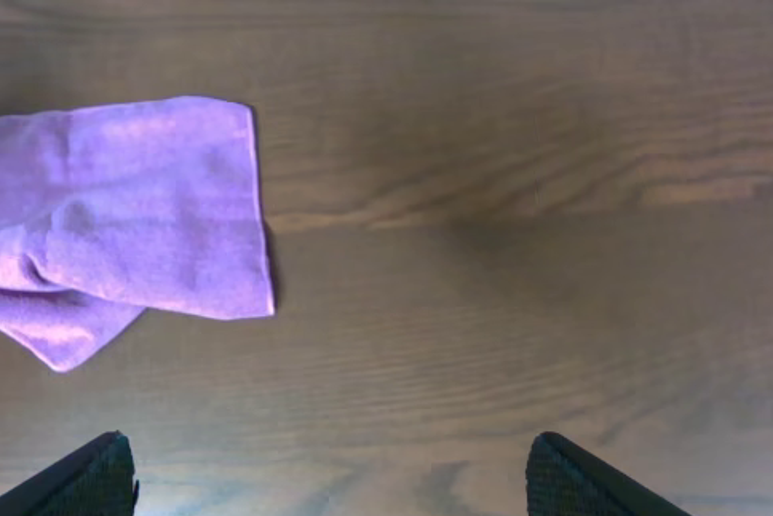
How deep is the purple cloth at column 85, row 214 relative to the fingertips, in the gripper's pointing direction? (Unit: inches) Roughly 11 inches ahead of the tips.
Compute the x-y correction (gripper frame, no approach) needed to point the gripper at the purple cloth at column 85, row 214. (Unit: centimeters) The gripper should go 17 centimeters to the left and 4 centimeters down.
